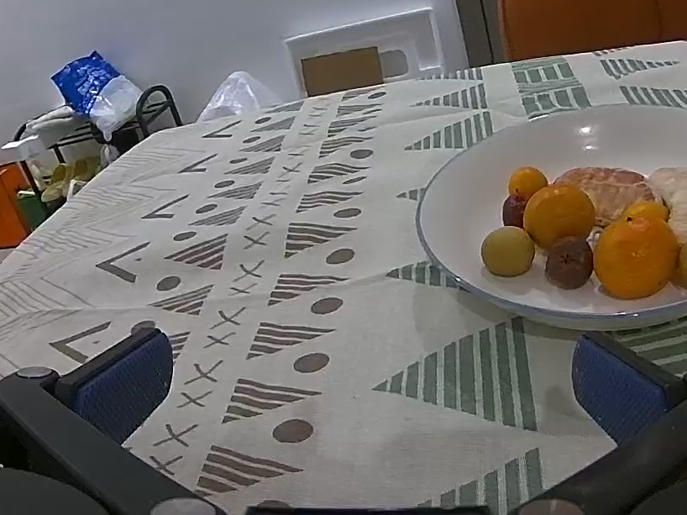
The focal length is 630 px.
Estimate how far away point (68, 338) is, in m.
0.383
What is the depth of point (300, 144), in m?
0.569
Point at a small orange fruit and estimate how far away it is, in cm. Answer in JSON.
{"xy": [558, 211], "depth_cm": 31.4}
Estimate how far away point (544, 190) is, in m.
0.324
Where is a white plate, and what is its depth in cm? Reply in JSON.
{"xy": [642, 139], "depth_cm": 37.3}
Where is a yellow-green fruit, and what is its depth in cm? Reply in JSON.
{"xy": [507, 249], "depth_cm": 31.7}
